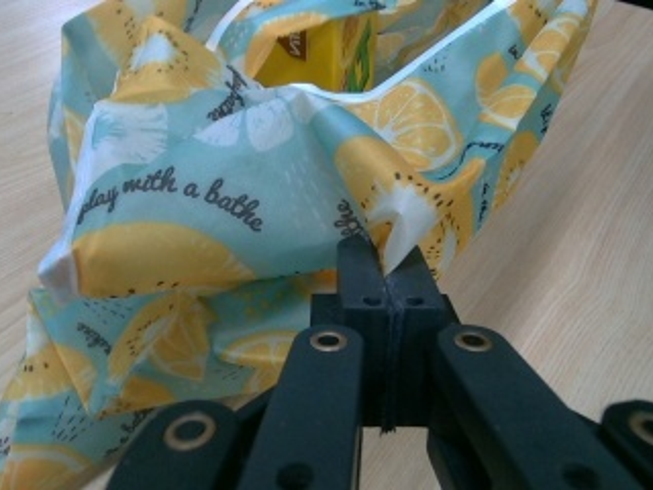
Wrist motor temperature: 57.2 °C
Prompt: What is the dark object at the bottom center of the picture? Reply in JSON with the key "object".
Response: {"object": "robot gripper"}

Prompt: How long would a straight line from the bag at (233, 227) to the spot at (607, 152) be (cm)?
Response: Approximately 28.6 centimeters

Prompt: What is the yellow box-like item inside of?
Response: The patterned bag

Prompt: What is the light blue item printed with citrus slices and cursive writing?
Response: It is a fabric bag.

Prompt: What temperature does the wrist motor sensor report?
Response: 57.2 °C

